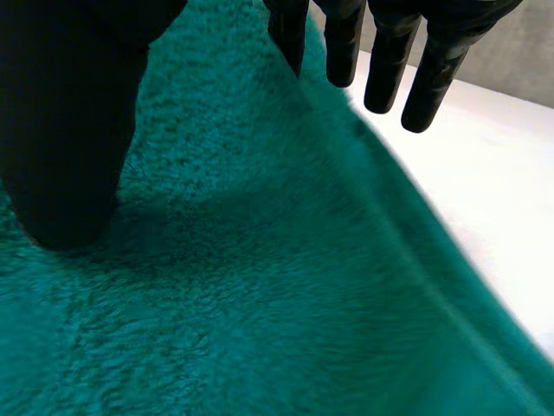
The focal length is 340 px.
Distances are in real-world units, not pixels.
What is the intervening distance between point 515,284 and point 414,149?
16.3 cm

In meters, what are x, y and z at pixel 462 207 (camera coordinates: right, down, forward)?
(0.138, 0.002, 0.248)

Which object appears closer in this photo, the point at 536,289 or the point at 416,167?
the point at 536,289

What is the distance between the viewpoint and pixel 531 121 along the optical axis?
1.439ft

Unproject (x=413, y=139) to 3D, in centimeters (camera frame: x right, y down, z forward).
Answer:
(13.9, -6.5, 33.8)

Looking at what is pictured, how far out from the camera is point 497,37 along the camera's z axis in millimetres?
539

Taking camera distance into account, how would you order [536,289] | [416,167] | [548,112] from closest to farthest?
1. [536,289]
2. [416,167]
3. [548,112]

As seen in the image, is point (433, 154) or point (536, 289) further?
point (433, 154)

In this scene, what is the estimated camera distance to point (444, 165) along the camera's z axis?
0.984 ft

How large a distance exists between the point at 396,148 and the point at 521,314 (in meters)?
0.18

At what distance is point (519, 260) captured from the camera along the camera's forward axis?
0.21 meters

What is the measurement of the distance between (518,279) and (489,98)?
16.71 inches

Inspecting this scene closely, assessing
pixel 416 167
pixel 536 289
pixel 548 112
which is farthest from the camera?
pixel 548 112

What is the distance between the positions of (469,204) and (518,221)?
0.03 m

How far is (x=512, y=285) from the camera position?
0.19m

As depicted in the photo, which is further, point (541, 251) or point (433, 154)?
point (433, 154)

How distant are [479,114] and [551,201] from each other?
0.21 meters

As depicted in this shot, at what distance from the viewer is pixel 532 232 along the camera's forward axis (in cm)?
23.1

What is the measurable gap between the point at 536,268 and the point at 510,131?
256 millimetres

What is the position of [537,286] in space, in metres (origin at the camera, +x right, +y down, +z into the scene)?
(0.149, 0.046, 0.190)

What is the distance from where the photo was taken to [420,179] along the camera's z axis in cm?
27.6

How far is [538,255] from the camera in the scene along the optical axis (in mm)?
212

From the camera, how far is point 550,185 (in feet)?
0.95
